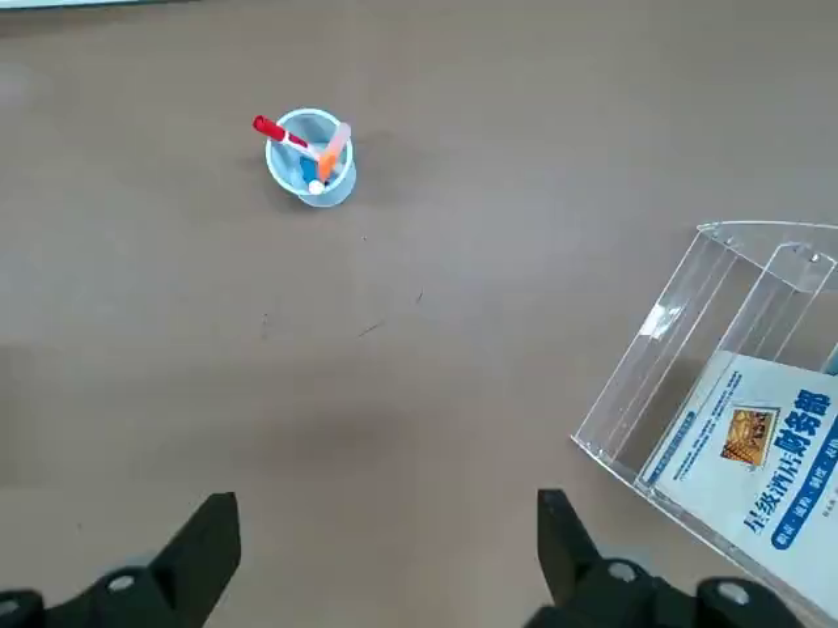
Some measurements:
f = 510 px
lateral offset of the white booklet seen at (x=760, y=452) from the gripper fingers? Right by 31.9 cm.
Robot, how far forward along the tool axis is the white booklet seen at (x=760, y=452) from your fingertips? 29.8 cm.
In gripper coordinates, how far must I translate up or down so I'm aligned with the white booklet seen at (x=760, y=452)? Down by 10.5 cm.
